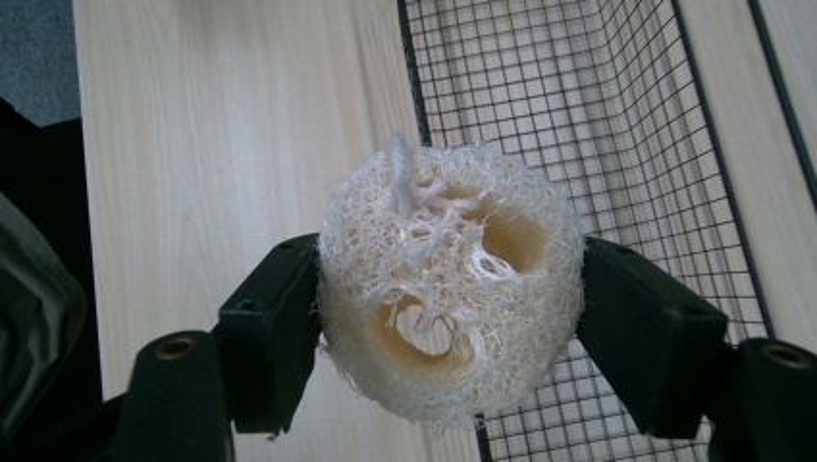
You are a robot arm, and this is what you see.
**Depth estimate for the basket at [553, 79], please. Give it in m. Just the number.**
0.302

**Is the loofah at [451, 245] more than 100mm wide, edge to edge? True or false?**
False

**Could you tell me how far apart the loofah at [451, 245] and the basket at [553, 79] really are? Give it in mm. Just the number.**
271

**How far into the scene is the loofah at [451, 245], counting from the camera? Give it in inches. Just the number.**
3.0

